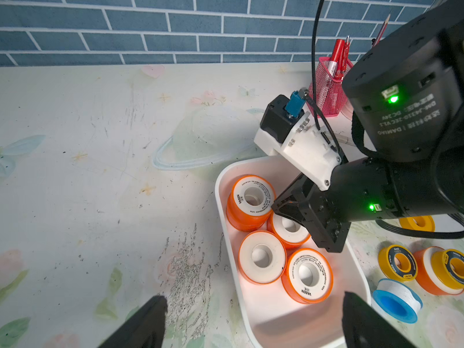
### Which side of the frame should the arm head for if it wants to avoid the red basket at <331, 98>: right or left?
Left.

### Looking at this photo directly, which side of the picture is the yellow spool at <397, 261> on, left or right?
Right.

### If you swept your gaze across the photo from one side edge to the other, which edge, left or right, should you start from to reach the red basket at <331, 98> as late as possible?
Left.

